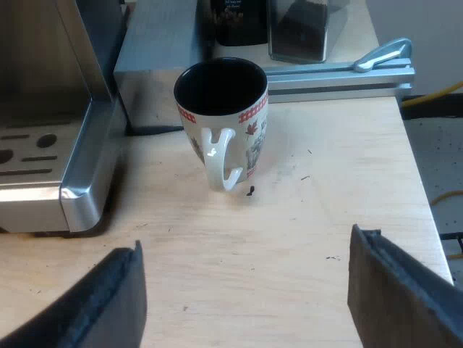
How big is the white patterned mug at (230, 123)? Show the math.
Real size ~ 11.6 cm
Opposite edges: (213, 60), (246, 178)
Size in pixels = sqrt((246 - 213)**2 + (178 - 60)**2) = 123 px
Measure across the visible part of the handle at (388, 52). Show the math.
Real size ~ 6.6 cm
Opposite edges: (354, 64), (411, 45)
Size in pixels = sqrt((411 - 354)**2 + (64 - 45)**2) = 60 px
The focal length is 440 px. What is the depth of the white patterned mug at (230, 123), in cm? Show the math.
Depth = focal length * real size / size in pixels = 440 * 11.6 / 123 = 41.5 cm
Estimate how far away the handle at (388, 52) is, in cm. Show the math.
Depth = focal length * real size / size in pixels = 440 * 6.6 / 60 = 48.4 cm
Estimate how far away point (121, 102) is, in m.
0.478
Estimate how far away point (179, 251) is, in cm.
39.7
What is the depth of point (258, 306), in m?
0.355
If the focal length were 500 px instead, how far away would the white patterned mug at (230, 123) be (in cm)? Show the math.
Depth = focal length * real size / size in pixels = 500 * 11.6 / 123 = 47.2 cm
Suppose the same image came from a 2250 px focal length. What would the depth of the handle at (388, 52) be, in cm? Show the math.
Depth = focal length * real size / size in pixels = 2250 * 6.6 / 60 = 247.5 cm
